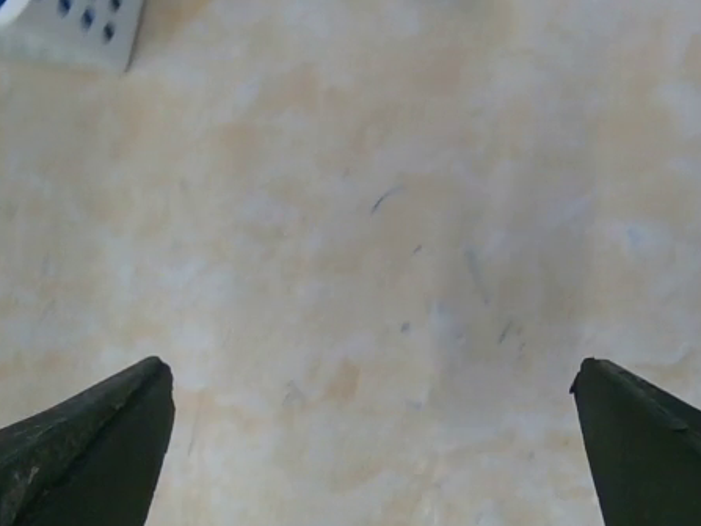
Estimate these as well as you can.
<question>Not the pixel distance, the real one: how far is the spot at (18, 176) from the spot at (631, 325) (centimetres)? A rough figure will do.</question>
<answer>32</answer>
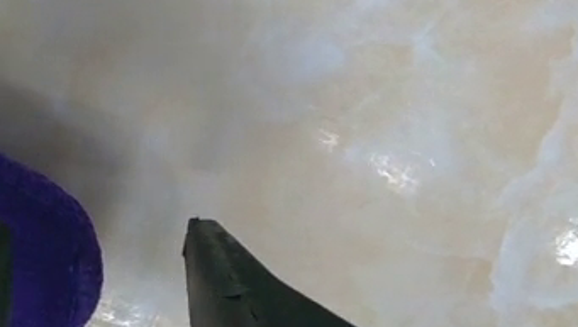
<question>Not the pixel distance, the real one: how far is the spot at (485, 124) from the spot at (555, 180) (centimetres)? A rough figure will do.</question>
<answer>2</answer>
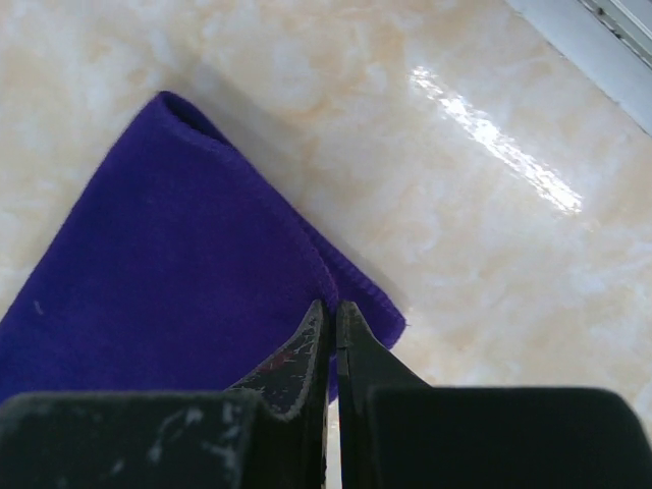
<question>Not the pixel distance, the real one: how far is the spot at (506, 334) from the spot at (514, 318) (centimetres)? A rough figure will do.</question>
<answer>1</answer>
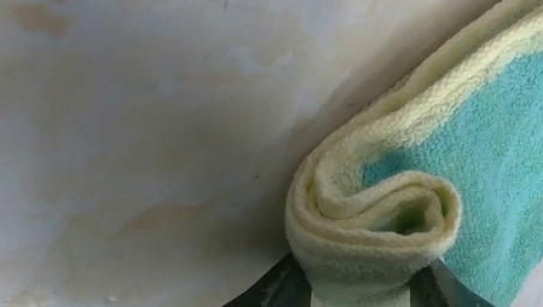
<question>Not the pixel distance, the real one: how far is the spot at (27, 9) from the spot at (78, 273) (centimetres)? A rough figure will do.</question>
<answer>5</answer>
